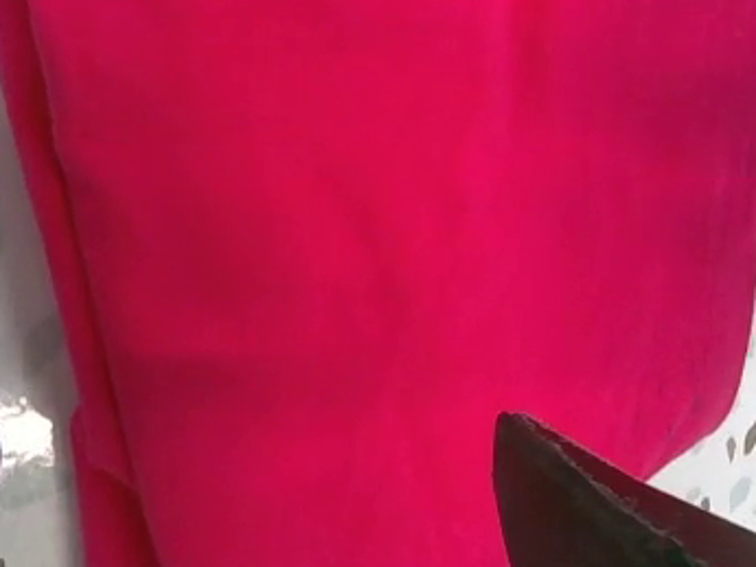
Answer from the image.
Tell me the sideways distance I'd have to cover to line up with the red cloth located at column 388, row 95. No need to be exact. 3 cm right
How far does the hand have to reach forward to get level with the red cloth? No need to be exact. 8 cm
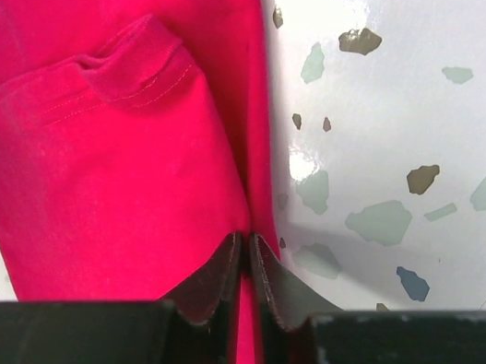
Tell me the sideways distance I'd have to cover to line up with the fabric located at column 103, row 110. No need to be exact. 7 cm left
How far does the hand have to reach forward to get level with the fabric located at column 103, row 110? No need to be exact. 6 cm
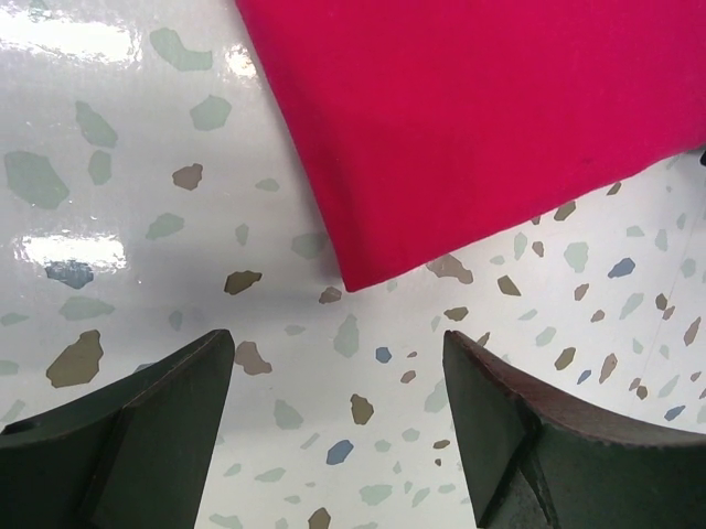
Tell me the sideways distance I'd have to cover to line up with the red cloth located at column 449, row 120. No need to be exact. 4 cm right
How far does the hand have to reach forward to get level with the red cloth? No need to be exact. 7 cm
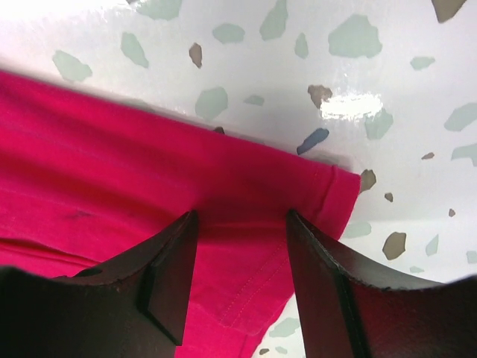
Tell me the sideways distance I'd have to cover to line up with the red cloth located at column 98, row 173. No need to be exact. 7 cm left
